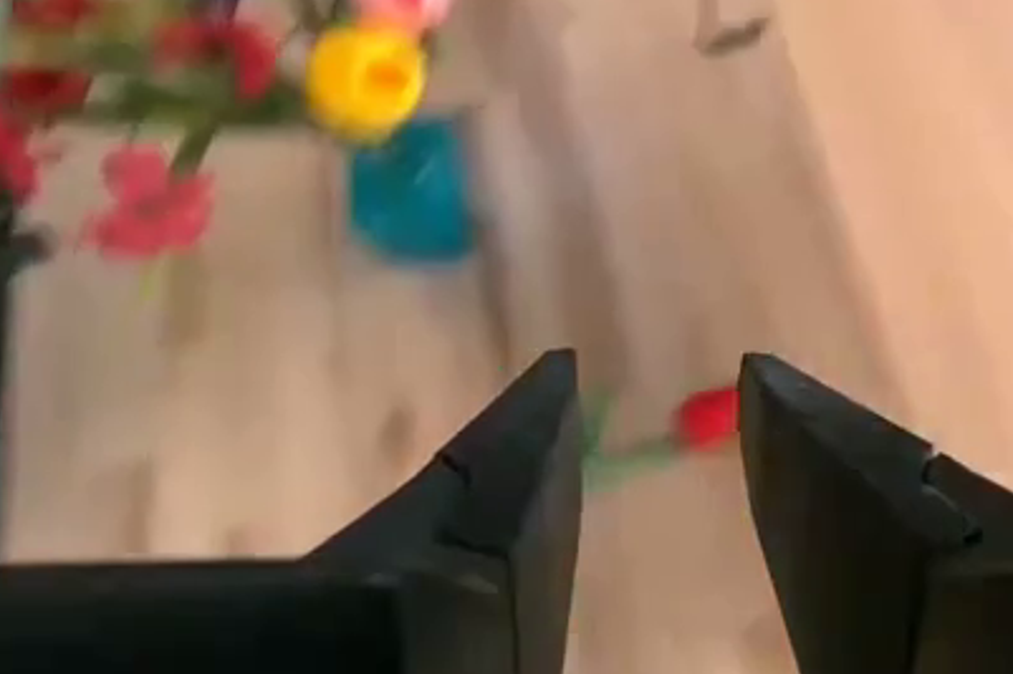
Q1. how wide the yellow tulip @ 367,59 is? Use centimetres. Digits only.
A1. 3.5

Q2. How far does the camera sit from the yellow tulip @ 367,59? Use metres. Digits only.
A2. 0.247

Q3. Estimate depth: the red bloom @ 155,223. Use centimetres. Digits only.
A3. 23.2

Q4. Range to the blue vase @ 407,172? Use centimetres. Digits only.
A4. 45.8

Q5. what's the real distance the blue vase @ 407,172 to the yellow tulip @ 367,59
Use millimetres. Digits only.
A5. 215

